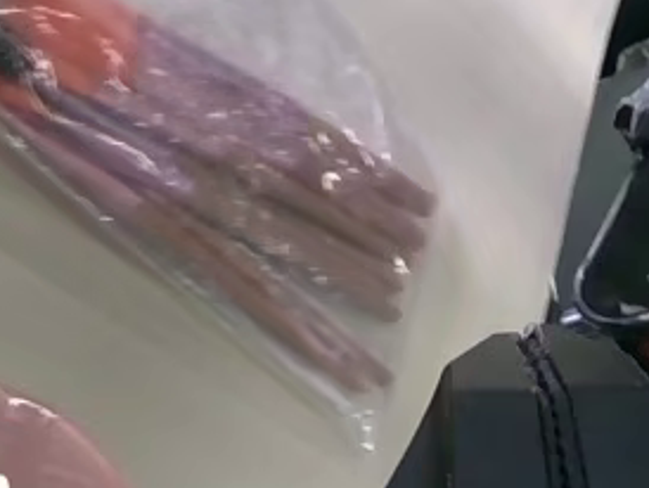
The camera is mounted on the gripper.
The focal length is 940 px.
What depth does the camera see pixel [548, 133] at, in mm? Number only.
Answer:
303
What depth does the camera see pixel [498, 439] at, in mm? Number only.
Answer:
69
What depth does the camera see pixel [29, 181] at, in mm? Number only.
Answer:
169
